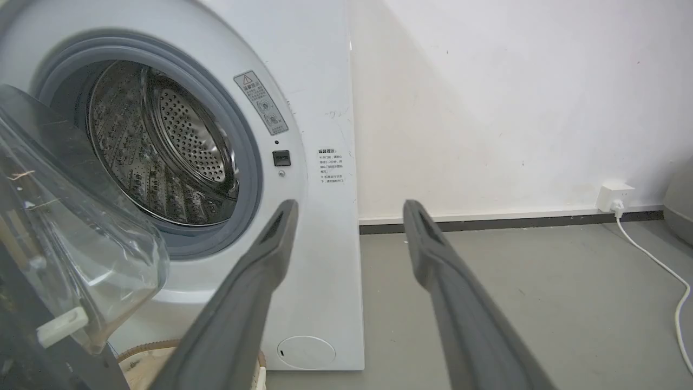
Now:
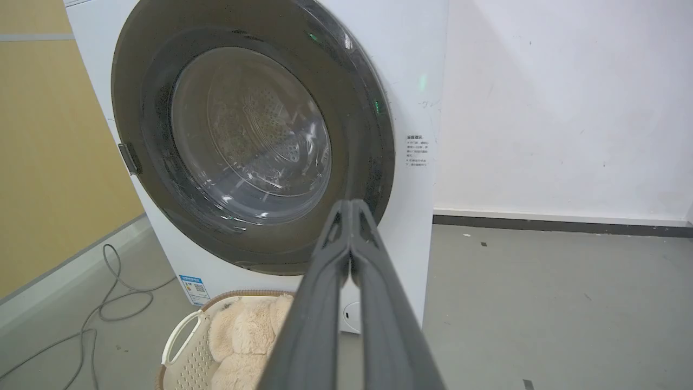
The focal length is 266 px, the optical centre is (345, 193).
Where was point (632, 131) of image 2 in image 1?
[543, 131]
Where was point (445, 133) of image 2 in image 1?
[376, 142]
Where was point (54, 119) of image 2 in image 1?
out of view
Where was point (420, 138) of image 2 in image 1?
[333, 152]
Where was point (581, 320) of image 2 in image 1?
[518, 316]
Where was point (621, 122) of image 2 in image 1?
[533, 124]
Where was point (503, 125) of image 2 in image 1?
[429, 132]
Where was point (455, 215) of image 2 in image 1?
[394, 223]
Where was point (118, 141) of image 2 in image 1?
out of view
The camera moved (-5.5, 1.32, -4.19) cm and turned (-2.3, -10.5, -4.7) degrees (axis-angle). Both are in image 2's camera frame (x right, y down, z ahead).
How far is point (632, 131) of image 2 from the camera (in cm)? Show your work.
Same point in image 1: (543, 131)
Lens distortion: too large to triangulate
Estimated depth ≈ 71.4 cm
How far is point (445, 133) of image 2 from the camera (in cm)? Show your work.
Same point in image 1: (376, 142)
Lens distortion: small
Corrected for the turn = (376, 142) rotated by (2.3, 10.5, 4.7) degrees = (432, 133)
Parallax in x = 432 − 445 = -13 px
Pixels from centre = 432 − 345 = 87 px
Depth = (focal length × move right − pixels from centre × move ahead) / parallax = (266 × (-5.5) − 87 × (-4.19)) / (-13) = (-1463 − (-364.53)) / (-13) = -1098.47 / (-13) = 84.5 cm
